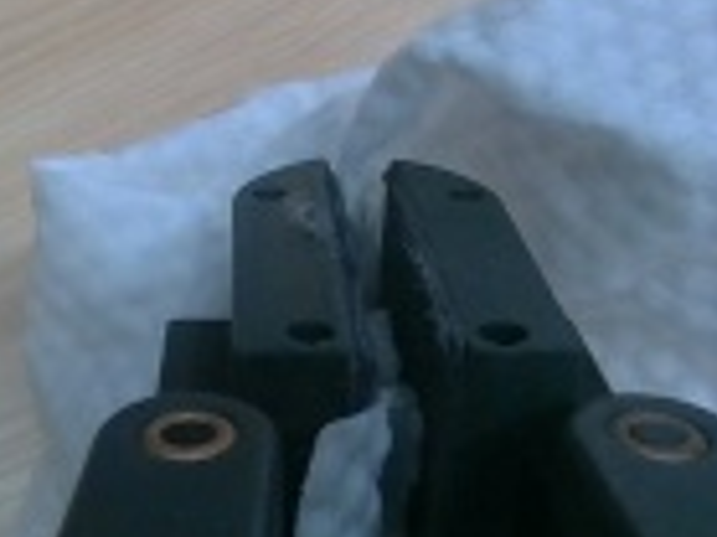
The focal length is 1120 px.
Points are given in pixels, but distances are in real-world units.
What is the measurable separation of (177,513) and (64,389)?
5.4cm

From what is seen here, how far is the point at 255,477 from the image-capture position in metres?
0.067

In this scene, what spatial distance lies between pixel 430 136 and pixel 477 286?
24mm

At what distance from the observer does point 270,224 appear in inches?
3.82

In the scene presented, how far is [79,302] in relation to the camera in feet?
0.365

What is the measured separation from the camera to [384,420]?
86 millimetres

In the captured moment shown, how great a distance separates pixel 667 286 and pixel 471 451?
0.027 meters

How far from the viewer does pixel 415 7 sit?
0.178 m

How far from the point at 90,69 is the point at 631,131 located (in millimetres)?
101

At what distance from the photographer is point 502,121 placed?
9.8 cm

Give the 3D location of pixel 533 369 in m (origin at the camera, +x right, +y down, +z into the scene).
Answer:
(0.011, 0.007, 0.077)

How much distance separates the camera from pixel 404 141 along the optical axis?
10.6cm

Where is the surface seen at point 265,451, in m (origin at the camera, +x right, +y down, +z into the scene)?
(-0.006, 0.011, 0.069)

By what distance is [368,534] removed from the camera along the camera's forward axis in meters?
0.084

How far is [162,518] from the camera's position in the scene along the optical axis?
0.208ft

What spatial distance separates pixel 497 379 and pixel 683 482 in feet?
0.045

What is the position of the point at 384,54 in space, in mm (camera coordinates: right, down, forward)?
(4, -33, 174)
